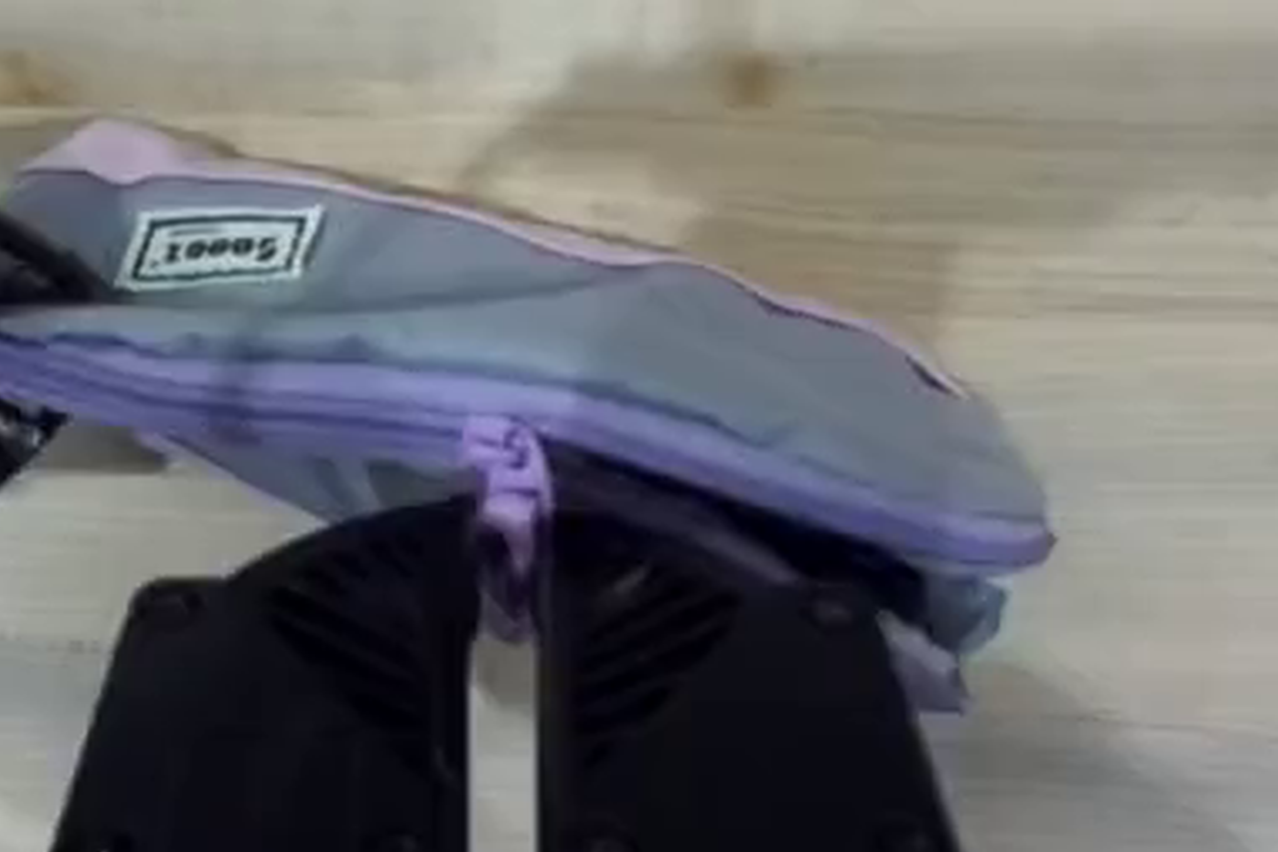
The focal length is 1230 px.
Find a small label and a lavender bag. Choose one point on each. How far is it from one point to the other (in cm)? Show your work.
Small label: pixel (219, 246), depth ≈ 23.7 cm
Lavender bag: pixel (575, 340), depth ≈ 20.6 cm
Difference across the image ≈ 7.0 cm
Depth difference = 23.7 - 20.6 = 3.1 cm
Distance = √(difference across the image² + depth difference²) = √(7.0² + 3.1²) = 7.7 cm
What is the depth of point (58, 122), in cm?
30.3
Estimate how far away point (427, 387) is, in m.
0.199
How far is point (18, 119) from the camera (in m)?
0.304
